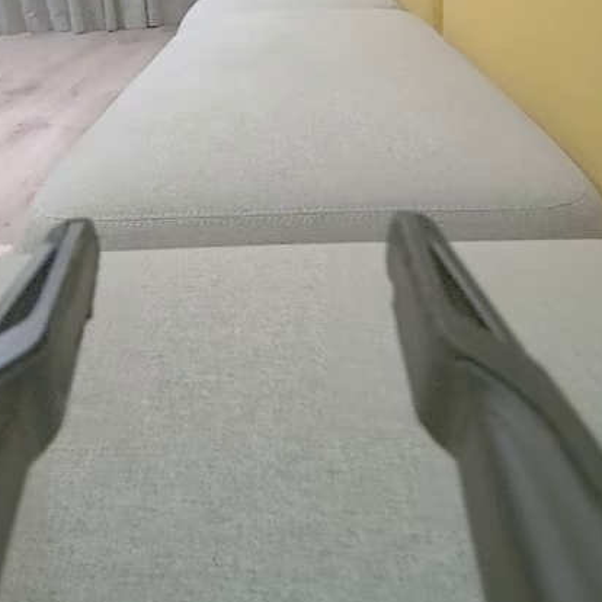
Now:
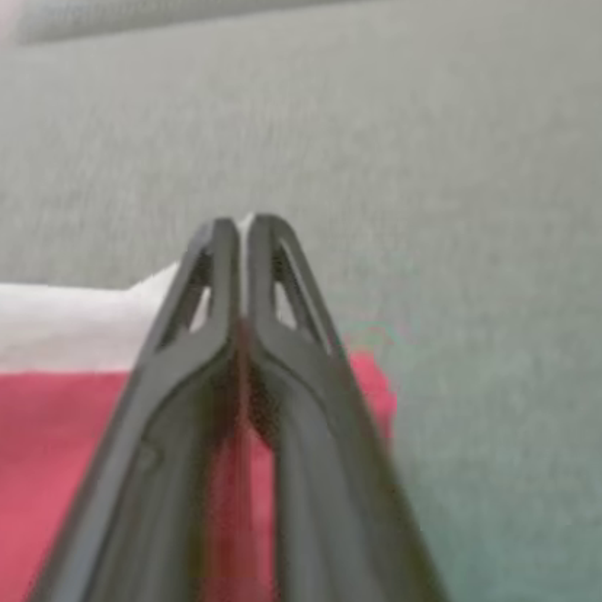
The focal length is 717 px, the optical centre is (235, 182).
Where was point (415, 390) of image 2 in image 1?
[369, 569]
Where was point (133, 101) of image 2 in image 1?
[144, 316]
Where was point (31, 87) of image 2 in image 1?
hidden
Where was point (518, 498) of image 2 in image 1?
out of view
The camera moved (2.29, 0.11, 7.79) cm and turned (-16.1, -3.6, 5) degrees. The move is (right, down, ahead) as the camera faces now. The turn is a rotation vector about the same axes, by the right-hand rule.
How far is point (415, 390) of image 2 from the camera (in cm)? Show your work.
Match in image 1: (369, 569)
Lens distortion: small
Corrected for the turn = (369, 569) rotated by (16.1, 3.6, -5) degrees = (423, 328)
Shift in y = 328 - 390 = -62 px
Pixels from centre = 328 - 182 = 146 px
Depth = (focal length * move down - pixels from centre * move ahead) / shift = (717 * 0.11 - 146 * 7.79) / (-62) = (78.87 - 1137.34) / (-62) = -1058.47 / (-62) = 17.1 cm
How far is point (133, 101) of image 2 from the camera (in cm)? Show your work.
Match in image 1: (144, 316)
Lens distortion: small
Corrected for the turn = (144, 316) rotated by (16.1, 3.6, -5) degrees = (194, 118)
Shift in x = 194 - 133 = 61 px
Pixels from centre = 194 - 235 = -41 px
Depth = (focal length * move right - pixels from centre * move ahead) / shift = (717 * 2.29 - (-41) * 7.79) / 61 = (1641.93 - (-319.39)) / 61 = 1961.32 / 61 = 32.2 cm
